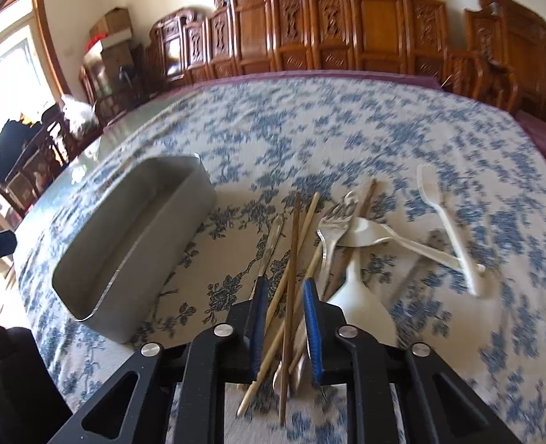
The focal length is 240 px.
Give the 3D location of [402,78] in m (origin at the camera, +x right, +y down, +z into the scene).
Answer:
(0.572, -0.656, 0.821)

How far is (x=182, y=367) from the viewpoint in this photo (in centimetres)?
6.4

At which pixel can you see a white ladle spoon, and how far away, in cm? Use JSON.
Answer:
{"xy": [360, 306], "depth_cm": 12.8}

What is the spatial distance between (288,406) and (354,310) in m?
0.080

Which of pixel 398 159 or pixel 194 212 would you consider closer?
pixel 194 212

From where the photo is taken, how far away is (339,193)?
244mm

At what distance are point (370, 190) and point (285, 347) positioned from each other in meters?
0.176

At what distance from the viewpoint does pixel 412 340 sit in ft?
0.434

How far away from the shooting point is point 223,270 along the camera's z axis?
20.7 centimetres

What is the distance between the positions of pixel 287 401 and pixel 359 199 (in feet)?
0.636

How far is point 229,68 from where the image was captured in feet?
4.172

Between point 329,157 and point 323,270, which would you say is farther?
point 329,157

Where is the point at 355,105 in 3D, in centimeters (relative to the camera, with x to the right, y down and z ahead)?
(15.4, -22.2, 39.6)

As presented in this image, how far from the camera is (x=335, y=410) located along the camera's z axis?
11.4 centimetres

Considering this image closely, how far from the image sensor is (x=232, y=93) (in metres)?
0.590

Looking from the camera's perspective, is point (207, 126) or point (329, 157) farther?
point (207, 126)

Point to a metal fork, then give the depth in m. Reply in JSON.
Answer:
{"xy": [331, 225], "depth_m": 0.195}

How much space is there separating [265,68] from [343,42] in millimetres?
476

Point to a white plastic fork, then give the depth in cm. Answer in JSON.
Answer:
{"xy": [448, 229], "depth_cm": 18.3}

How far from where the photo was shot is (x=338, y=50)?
95.4 centimetres
